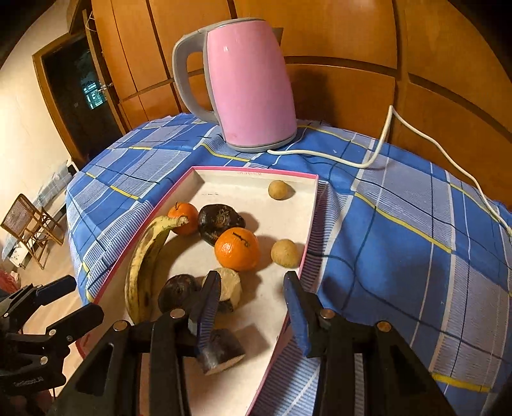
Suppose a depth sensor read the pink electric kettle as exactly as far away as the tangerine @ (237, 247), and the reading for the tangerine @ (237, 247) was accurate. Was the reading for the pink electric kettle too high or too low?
too low
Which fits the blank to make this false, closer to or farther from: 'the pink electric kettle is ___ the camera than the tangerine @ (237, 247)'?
closer to
